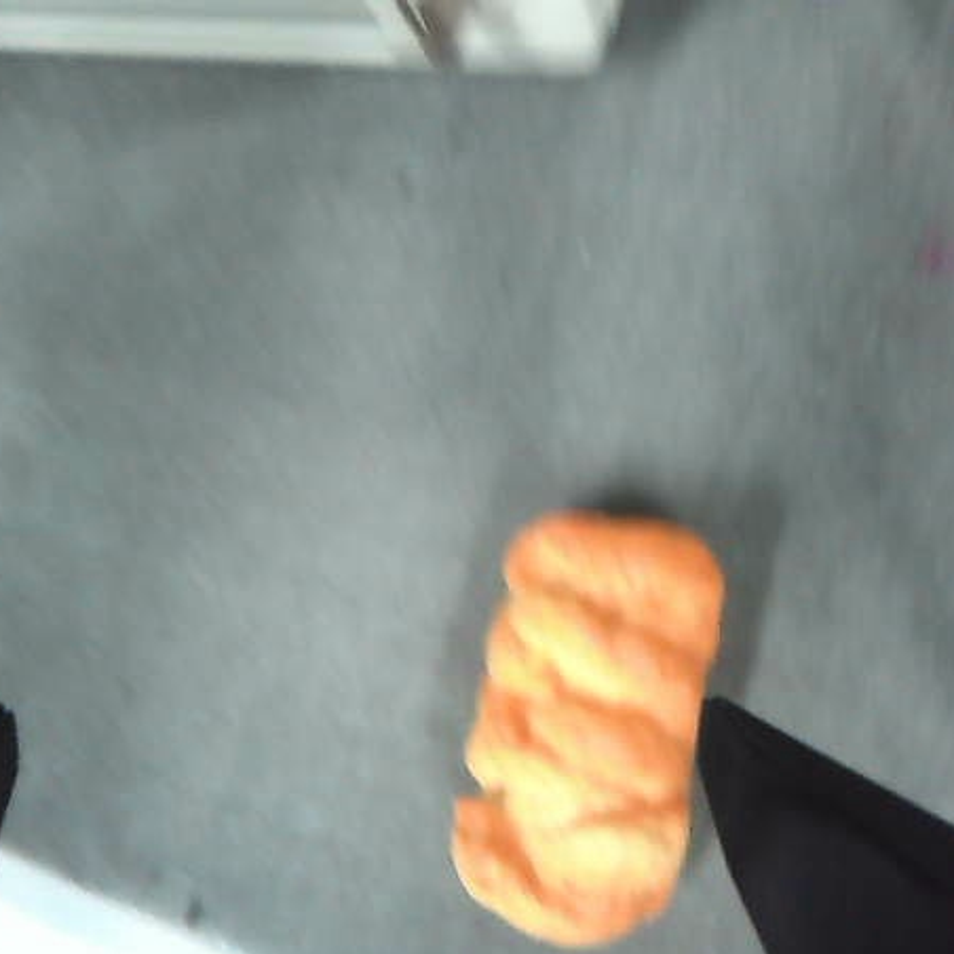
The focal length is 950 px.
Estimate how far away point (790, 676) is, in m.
0.258
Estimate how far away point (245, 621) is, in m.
0.318
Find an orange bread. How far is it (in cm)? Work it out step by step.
Pixel: (592, 724)
Edge pixels: (553, 943), (619, 518)
Span in the image = sqrt((619 - 553)**2 + (943 - 518)**2) = 430 px
Physical span ~ 10.7 cm
Distance from the camera = focal length * physical span / span in the image = 950 * 10.7 / 430 = 23.6 cm
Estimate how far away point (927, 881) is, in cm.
7.9
